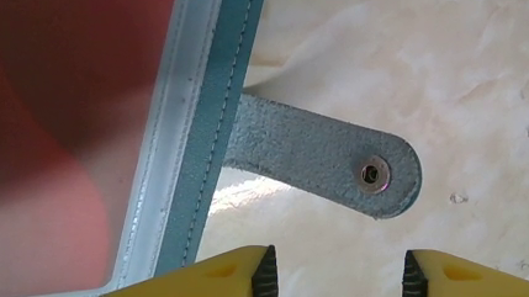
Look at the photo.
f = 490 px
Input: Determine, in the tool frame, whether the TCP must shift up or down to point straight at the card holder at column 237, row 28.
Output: Up.
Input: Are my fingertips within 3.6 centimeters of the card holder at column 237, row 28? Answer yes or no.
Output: No.
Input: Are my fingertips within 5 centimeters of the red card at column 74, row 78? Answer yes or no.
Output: No.
